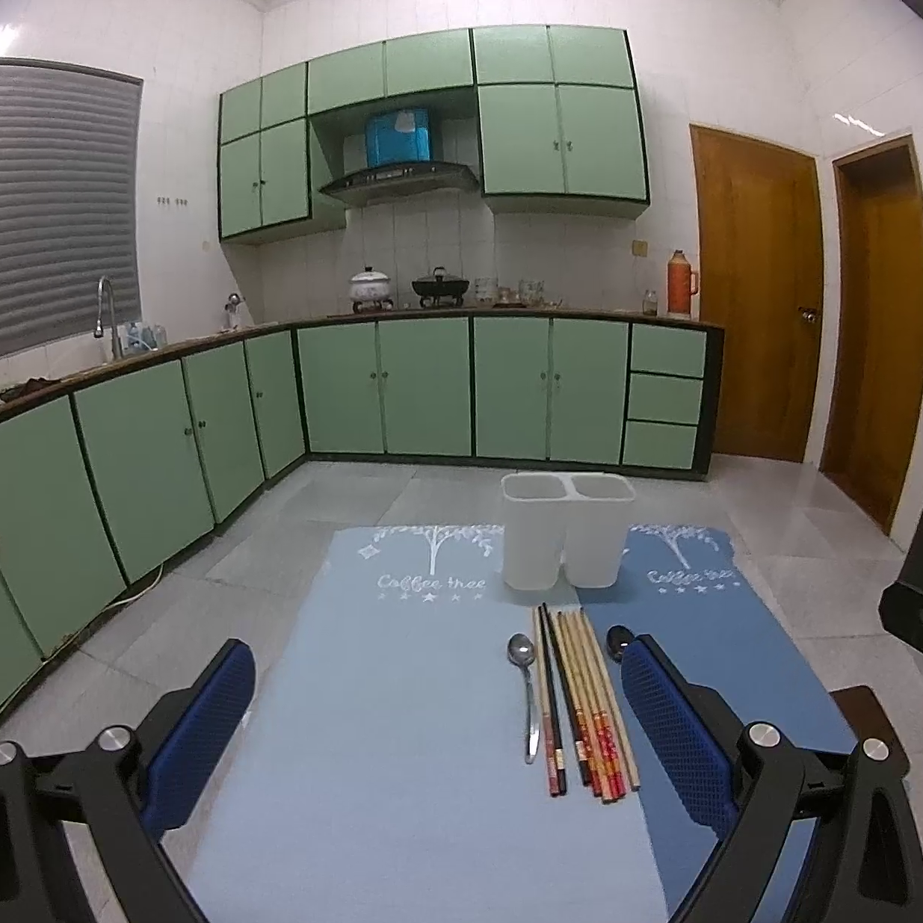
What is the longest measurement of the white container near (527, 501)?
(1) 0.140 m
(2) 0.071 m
(1)
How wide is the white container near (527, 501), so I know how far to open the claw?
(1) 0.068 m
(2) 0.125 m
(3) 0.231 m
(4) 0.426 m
(1)
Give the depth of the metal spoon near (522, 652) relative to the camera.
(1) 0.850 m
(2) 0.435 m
(2)
